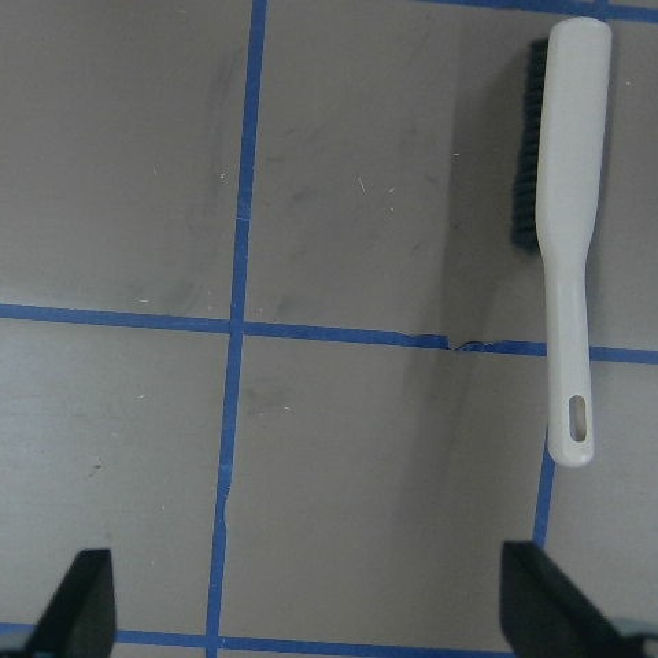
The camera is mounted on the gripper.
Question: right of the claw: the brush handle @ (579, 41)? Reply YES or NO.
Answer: YES.

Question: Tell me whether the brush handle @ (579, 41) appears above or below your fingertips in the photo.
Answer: Above.

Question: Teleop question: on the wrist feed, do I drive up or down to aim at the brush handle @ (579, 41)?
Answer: Up.

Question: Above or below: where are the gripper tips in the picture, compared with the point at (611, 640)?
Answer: Above.

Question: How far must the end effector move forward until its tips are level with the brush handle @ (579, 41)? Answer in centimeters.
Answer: Approx. 25.4 cm.

